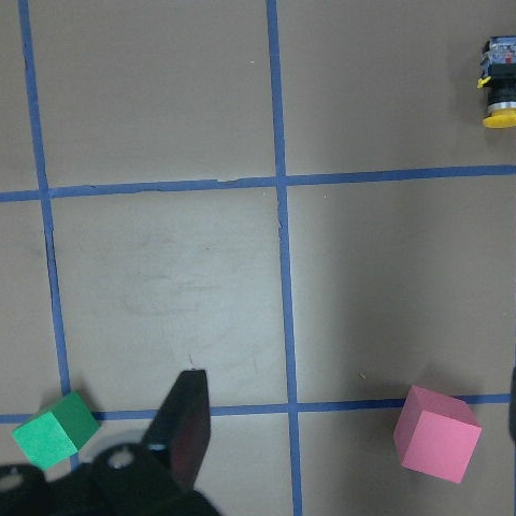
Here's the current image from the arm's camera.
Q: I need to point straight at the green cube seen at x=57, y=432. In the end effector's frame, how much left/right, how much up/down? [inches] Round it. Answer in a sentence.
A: The alignment correction needed for the green cube seen at x=57, y=432 in the gripper frame is 11in left and 8in down.
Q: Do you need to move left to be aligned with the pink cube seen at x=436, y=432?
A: No
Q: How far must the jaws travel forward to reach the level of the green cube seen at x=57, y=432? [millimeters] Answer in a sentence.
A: Along the tool axis, the green cube seen at x=57, y=432 sits beyond the tool tip by 290mm.
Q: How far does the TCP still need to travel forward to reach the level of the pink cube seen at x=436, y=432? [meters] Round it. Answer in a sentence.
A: Ignoring sideways offset, the pink cube seen at x=436, y=432 is ahead of the fingertips along the approach axis by 0.28m.
